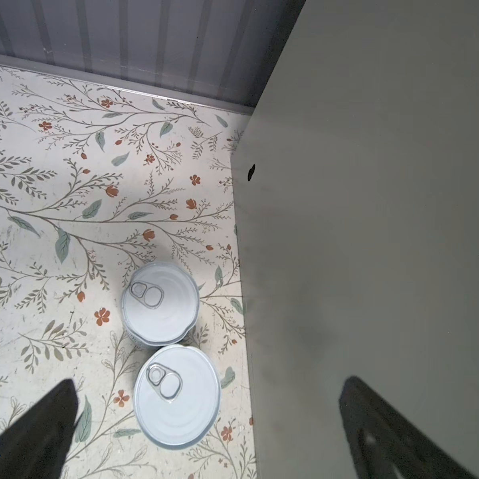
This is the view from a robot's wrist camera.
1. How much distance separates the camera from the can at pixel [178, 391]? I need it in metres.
Approx. 0.229 m.
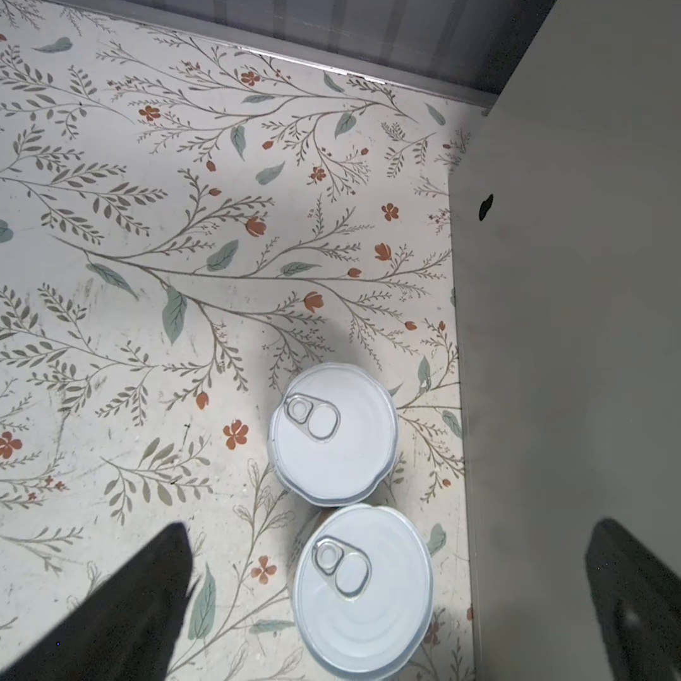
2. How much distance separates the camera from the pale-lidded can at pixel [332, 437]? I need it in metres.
Approx. 0.243 m.
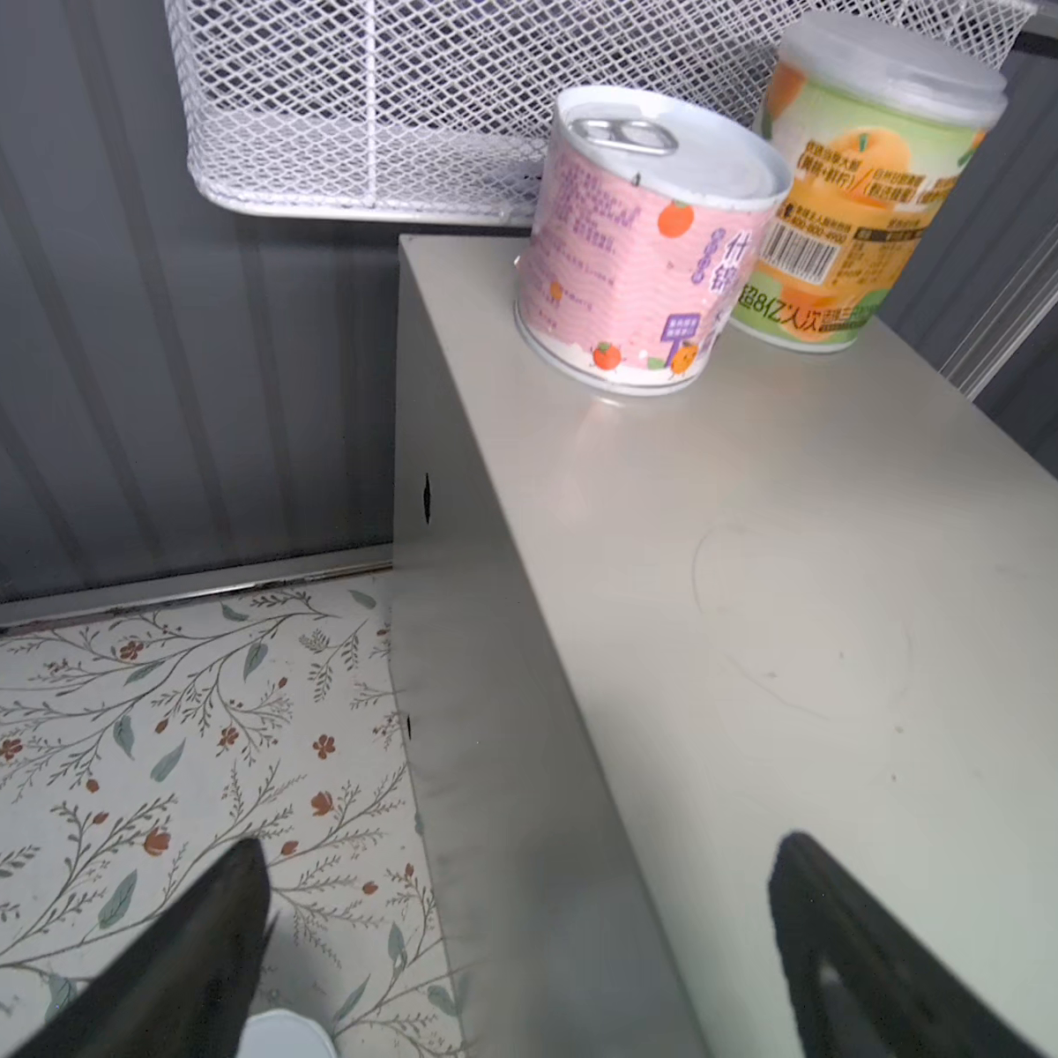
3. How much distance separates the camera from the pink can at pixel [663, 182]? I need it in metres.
Approx. 0.161 m.
